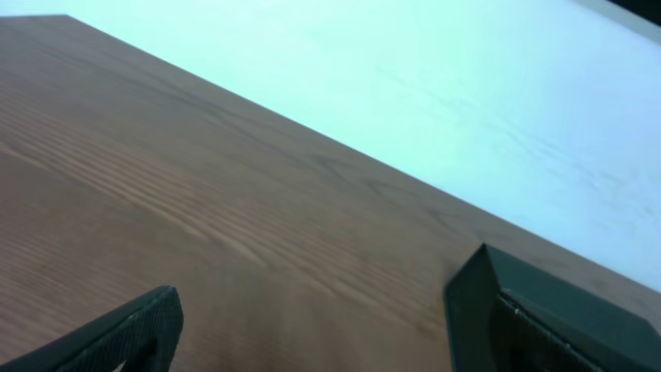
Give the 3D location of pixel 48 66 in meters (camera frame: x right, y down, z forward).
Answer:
(-0.384, -0.161, 0.447)

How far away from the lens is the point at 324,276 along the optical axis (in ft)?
1.12

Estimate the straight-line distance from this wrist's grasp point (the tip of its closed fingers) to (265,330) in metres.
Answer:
0.20

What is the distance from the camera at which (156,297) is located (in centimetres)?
8.4

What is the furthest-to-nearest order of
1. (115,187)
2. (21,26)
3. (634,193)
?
(634,193) > (21,26) > (115,187)

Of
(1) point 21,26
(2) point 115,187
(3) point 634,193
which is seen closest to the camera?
(2) point 115,187

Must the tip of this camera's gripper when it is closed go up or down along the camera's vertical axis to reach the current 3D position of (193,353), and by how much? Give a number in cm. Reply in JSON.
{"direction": "down", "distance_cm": 8.3}

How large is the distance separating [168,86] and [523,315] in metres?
0.59

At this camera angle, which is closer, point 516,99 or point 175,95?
point 175,95

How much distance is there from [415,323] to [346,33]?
46.8 cm

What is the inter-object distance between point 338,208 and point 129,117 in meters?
0.29

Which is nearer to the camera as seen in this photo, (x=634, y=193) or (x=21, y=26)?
(x=21, y=26)

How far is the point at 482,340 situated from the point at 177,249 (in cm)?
27.9

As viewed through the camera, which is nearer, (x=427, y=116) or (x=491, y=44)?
(x=491, y=44)

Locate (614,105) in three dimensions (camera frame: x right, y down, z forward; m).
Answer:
(0.466, -0.134, 0.551)

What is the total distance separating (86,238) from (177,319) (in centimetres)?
23.4

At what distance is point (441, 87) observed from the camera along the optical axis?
0.58m

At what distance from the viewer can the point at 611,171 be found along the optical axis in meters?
0.60

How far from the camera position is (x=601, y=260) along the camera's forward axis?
680mm

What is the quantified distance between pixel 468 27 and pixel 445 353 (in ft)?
1.58

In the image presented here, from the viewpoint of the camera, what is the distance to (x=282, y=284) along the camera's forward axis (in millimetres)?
312

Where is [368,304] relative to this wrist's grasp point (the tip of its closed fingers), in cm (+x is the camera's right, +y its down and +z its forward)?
(3.6, 8.4, 23.9)

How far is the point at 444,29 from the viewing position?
54.4 cm

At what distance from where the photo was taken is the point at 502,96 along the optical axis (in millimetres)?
574

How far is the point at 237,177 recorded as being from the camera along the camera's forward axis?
0.41 m

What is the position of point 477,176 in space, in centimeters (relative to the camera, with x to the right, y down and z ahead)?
(27.8, -2.0, 64.4)

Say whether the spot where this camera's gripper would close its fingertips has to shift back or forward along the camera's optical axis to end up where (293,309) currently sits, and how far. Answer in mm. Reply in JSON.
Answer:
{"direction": "forward", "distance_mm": 199}
